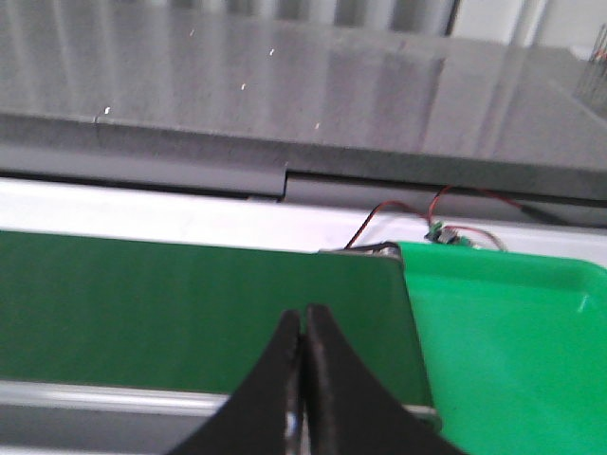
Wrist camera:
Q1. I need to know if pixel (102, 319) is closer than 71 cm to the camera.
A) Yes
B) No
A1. A)

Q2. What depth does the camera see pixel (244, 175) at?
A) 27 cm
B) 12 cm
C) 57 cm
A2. C)

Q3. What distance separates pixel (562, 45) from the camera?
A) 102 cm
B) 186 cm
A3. A)

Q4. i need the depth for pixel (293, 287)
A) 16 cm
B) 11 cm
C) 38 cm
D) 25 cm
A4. C)

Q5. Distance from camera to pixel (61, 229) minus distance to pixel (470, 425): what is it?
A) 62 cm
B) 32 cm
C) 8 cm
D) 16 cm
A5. D)

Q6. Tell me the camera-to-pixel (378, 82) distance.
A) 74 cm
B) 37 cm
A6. A)

